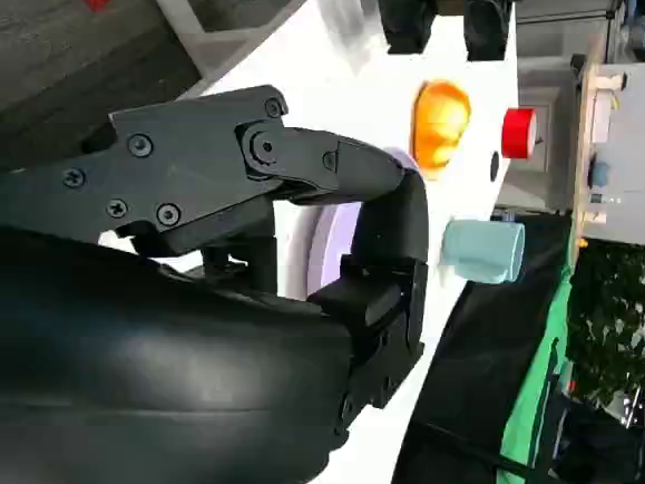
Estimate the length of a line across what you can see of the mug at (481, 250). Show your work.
Real size ≈ 8.2 cm
Edge pixels: (479, 282), (484, 221)
Apparent size = √((484 − 479)² + (282 − 221)²) = 61 px
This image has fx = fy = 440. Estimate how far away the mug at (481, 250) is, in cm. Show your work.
Distance = focal length × real size ÷ apparent size = 440 × 8.2 ÷ 61 = 59.1 cm
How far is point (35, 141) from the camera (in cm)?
82.6
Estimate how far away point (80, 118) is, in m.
0.884
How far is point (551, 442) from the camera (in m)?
1.341
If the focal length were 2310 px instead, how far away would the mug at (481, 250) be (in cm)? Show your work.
Distance = focal length × real size ÷ apparent size = 2310 × 8.2 ÷ 61 = 310.5 cm
